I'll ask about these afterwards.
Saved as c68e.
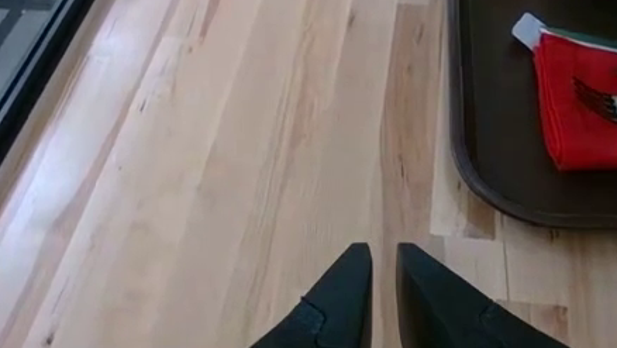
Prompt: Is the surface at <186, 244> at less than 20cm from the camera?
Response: no

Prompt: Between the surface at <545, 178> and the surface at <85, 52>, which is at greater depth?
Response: the surface at <85, 52>

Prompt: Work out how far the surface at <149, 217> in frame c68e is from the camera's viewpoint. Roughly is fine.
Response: 35cm

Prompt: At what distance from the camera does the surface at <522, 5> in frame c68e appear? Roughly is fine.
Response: 39cm

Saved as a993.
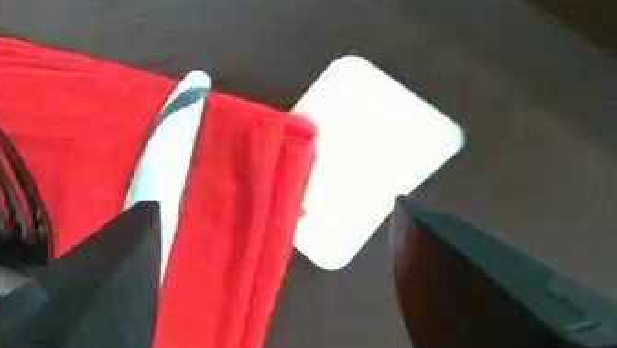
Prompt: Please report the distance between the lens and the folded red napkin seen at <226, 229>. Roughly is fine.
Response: 15cm

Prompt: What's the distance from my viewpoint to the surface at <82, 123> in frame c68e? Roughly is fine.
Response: 41cm

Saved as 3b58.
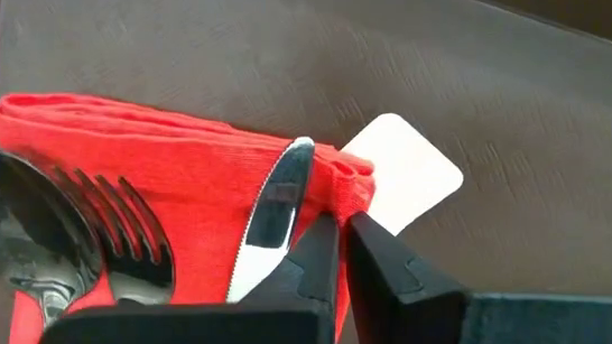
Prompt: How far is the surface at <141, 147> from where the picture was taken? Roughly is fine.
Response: 11cm

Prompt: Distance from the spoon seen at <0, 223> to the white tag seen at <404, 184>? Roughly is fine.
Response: 13cm

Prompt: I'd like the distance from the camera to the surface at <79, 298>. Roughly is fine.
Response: 12cm

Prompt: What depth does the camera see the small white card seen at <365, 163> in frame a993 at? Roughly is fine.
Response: 15cm

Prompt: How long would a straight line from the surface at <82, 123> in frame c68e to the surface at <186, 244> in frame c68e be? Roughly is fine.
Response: 16cm

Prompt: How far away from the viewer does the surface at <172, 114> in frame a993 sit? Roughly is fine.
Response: 14cm

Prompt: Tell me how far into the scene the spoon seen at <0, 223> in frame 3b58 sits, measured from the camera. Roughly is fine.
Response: 11cm

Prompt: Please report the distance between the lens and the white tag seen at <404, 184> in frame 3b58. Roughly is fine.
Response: 12cm

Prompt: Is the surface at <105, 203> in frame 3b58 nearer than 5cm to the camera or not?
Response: no

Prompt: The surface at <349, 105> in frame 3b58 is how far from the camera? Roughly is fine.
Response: 12cm

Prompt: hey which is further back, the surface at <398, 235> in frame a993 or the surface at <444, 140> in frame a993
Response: the surface at <444, 140> in frame a993

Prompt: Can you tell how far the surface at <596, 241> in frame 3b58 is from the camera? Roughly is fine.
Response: 12cm

